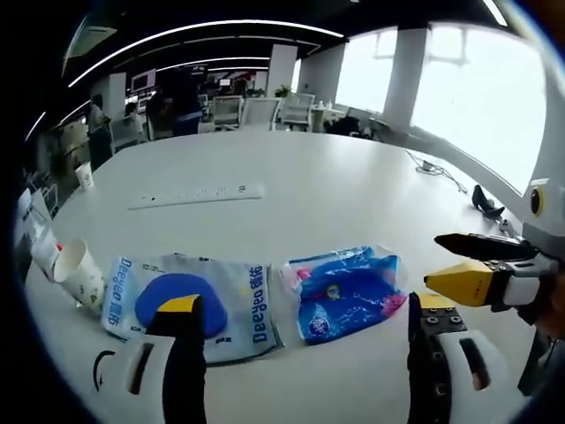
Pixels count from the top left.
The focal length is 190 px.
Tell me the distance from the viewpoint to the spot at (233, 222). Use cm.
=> Around 28.3 cm.
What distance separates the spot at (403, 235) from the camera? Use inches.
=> That's 12.2 in.
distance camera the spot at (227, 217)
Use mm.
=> Roughly 289 mm.
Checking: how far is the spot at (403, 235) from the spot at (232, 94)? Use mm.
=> Close to 5550 mm.
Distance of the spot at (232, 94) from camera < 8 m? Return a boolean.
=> True
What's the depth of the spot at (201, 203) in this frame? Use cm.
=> Approximately 30.9 cm.
